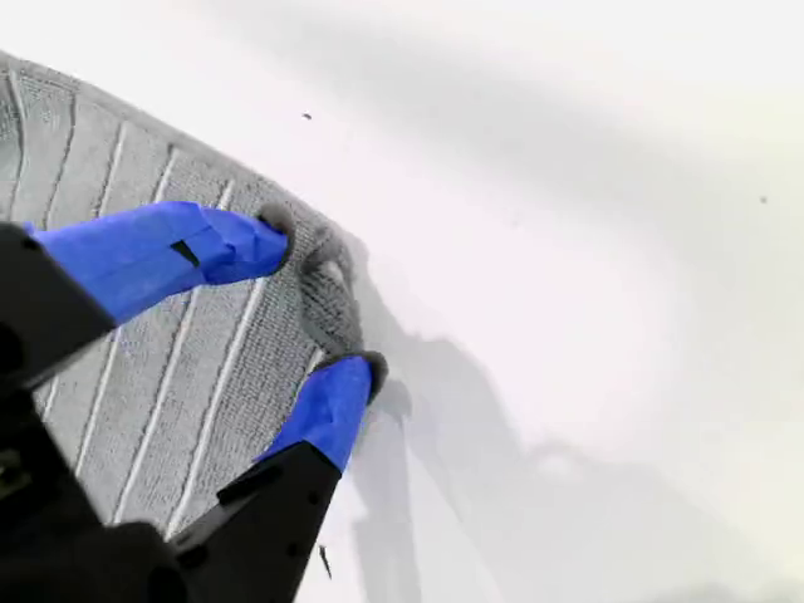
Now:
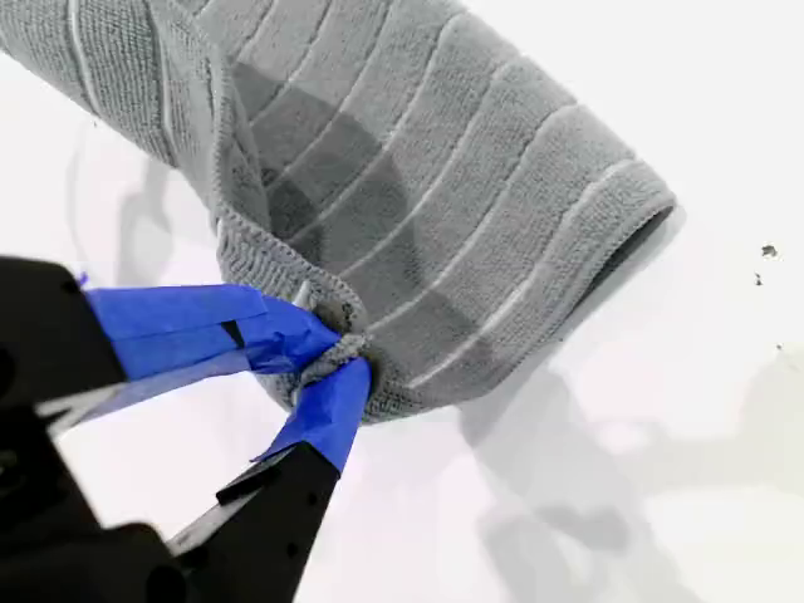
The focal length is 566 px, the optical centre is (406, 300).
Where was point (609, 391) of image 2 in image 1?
out of view
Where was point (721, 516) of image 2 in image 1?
out of view
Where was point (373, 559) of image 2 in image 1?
out of view
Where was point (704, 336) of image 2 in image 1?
out of view
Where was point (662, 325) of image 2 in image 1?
out of view
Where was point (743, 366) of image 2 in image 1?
out of view
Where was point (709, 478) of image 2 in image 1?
out of view
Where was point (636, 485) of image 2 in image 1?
out of view
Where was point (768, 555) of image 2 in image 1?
out of view
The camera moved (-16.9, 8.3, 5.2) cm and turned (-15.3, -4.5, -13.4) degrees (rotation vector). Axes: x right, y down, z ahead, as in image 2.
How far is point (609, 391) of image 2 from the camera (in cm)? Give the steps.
Match in image 1: out of view, so can't triangulate
Depth by eye ~ 19.3 cm
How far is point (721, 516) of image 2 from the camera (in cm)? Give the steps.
Match in image 1: out of view, so can't triangulate
Depth by eye ~ 17.9 cm
